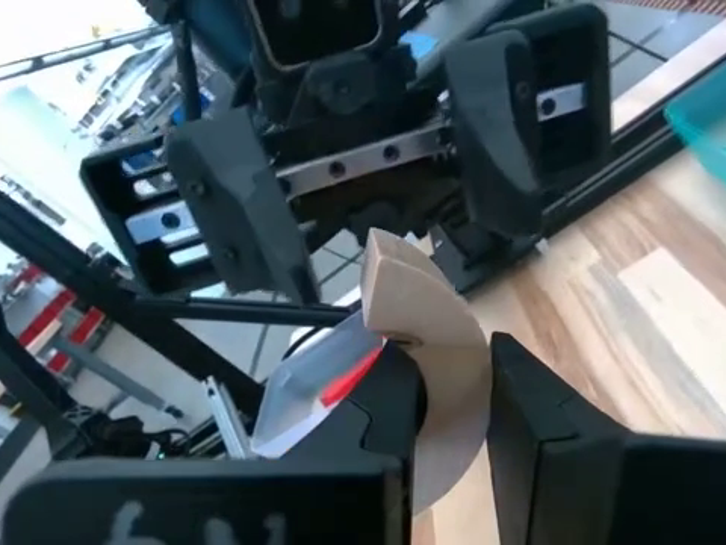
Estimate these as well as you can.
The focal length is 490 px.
What's the difference between how far point (x=716, y=82) is and how far point (x=481, y=438) is from the camera?
roughly 32.1 centimeters
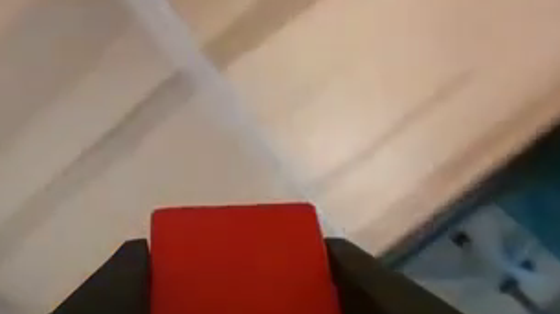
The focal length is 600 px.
What's the difference between how far point (x=346, y=226) is and how far point (x=224, y=11) is from the camera?
roughly 8.0 centimeters
